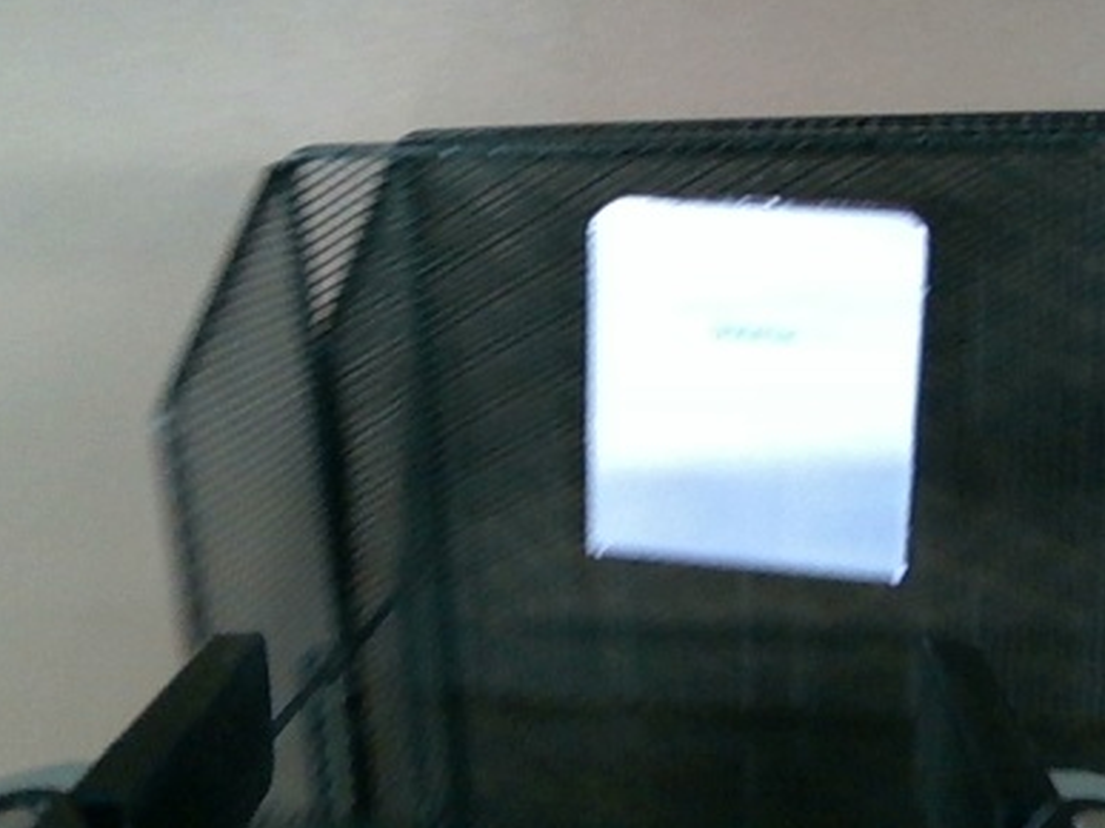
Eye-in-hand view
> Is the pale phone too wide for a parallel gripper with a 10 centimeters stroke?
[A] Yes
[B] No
B
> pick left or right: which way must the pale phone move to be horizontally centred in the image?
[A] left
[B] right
A
